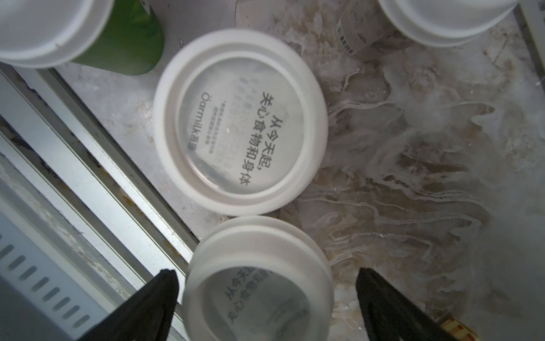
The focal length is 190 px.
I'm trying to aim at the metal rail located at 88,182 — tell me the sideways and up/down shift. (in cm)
Left 13.8 cm; up 1.5 cm

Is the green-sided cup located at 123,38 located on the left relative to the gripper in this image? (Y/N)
Y

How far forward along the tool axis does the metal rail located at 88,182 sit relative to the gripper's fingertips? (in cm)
6.3 cm

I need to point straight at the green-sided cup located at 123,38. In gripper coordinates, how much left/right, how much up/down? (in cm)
Left 7.2 cm; up 10.0 cm

